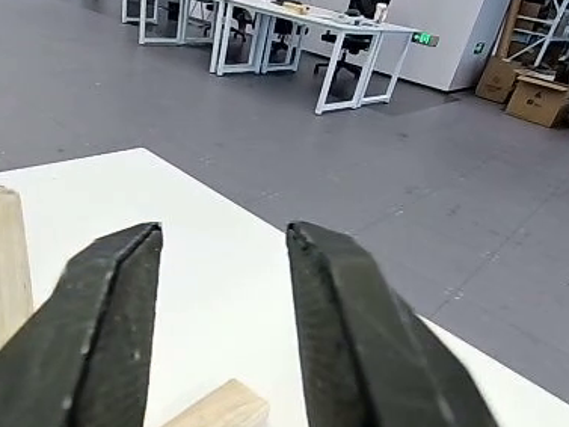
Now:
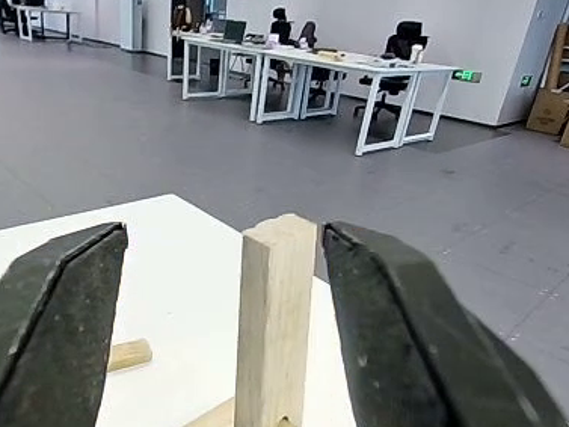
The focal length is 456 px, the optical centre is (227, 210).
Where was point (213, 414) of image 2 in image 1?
[210, 400]
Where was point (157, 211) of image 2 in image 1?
[128, 168]
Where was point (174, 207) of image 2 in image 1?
[146, 163]
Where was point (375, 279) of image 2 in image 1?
on the gripper
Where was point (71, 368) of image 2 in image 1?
on the gripper
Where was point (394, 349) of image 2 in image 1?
on the gripper
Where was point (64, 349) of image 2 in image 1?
on the gripper
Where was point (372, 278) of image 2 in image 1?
on the gripper
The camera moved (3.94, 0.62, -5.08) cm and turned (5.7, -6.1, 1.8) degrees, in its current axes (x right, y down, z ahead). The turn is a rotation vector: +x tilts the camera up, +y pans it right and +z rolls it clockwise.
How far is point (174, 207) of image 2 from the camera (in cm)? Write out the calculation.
Match in image 1: (146, 163)
Lens distortion: small
With the camera's turn undone = (146, 163) rotated by (-5.7, 6.1, -1.8) degrees = (195, 211)
Parallax in x = 195 − 174 = 21 px
Pixels from centre = 195 − 227 = -32 px
Depth = (focal length × move right − pixels from centre × move ahead) ÷ parallax = (456 × 3.94 − (-32) × (-5.08)) ÷ 21 = (1796.64 − 162.56) ÷ 21 = 1634.08 ÷ 21 = 77.8 cm
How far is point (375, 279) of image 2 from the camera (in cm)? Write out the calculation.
Match in image 1: it moves with the camera, so can't triangulate
Depth ≈ 7.3 cm
